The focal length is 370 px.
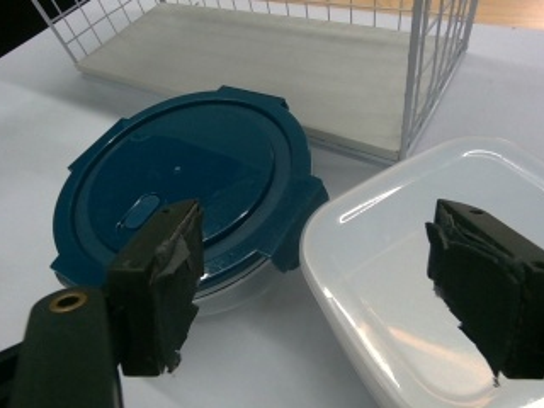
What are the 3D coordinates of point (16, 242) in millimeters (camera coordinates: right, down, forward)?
(-205, 31, 302)

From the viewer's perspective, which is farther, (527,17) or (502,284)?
(527,17)

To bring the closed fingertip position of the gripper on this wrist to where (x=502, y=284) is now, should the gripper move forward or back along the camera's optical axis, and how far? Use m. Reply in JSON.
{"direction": "back", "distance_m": 0.041}

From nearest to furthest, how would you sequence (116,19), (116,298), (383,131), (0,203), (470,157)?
(116,298) < (470,157) < (383,131) < (0,203) < (116,19)

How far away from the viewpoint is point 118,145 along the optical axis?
0.776 feet

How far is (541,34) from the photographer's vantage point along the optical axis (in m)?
0.328

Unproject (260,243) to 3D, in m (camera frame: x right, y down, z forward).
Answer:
(-0.005, 0.018, 0.169)

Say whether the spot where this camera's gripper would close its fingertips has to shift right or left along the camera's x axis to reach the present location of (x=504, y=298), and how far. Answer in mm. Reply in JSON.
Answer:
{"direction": "right", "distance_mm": 33}

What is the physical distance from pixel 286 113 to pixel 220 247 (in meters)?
0.096

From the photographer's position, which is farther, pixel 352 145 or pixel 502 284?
pixel 352 145

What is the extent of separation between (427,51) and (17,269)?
0.372m

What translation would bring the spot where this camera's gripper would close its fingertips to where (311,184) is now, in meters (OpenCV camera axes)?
(0.007, -0.016, 0.073)

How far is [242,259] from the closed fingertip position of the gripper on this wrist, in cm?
6.2

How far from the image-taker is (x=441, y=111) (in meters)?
0.296

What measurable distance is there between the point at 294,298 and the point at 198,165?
0.098m

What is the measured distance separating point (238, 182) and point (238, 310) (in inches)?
3.33

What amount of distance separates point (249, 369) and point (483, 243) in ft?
0.539

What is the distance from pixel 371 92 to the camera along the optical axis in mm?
302

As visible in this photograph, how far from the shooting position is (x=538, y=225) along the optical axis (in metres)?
0.220

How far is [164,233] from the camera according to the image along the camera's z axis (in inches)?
3.19

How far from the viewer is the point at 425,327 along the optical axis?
0.199 m

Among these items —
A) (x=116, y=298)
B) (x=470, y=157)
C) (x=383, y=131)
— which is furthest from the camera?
(x=383, y=131)

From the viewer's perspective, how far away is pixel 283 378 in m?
0.200

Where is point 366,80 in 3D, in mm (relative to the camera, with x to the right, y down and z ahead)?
(81, -106, 313)

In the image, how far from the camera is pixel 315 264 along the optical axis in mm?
174

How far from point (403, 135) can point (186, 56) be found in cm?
26.0

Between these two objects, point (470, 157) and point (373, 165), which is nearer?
point (470, 157)
